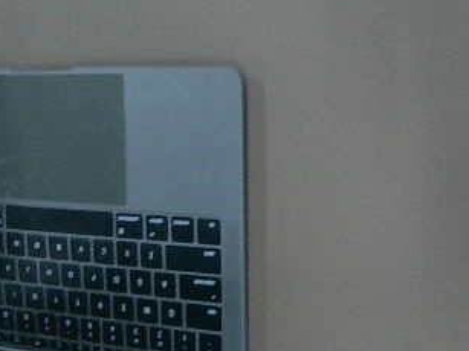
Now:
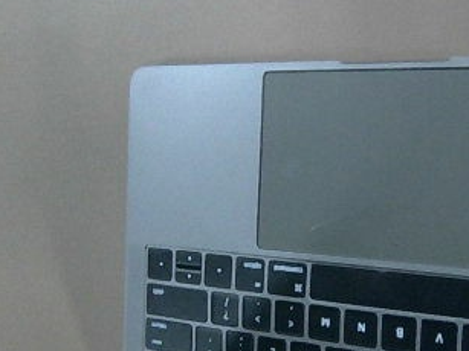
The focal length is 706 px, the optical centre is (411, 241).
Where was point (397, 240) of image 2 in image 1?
[53, 187]
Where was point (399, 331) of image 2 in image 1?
[58, 246]
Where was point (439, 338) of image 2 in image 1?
[80, 249]
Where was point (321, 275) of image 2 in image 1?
[10, 212]
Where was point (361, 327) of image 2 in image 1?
[37, 245]
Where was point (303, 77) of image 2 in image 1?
out of view
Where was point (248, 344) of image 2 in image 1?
out of view
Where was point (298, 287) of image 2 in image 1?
out of view
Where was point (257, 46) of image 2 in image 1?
out of view
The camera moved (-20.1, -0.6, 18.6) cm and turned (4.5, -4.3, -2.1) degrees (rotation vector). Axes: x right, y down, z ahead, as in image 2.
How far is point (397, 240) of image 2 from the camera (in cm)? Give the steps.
Same point in image 1: (53, 187)
Lens distortion: small
With the camera's turn undone = (53, 187) rotated by (-4.5, 4.3, 2.1) degrees = (120, 232)
Disparity in x = 120 - 397 = -277 px
Pixels from centre = 120 - 411 = -291 px
Depth = (focal length * move right - pixels from centre * move ahead) / disparity = (706 * (-20.1) - (-291) * 18.6) / (-277) = (-14190.6 - (-5412.6)) / (-277) = -8778 / (-277) = 31.7 cm
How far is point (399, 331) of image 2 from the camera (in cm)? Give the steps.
Same point in image 1: (58, 246)
Lens distortion: small
With the camera's turn undone = (58, 246) rotated by (-4.5, 4.3, 2.1) degrees = (120, 289)
Disparity in x = 120 - 399 = -279 px
Pixels from centre = 120 - 411 = -291 px
Depth = (focal length * move right - pixels from centre * move ahead) / disparity = (706 * (-20.1) - (-291) * 18.6) / (-279) = (-14190.6 - (-5412.6)) / (-279) = -8778 / (-279) = 31.5 cm
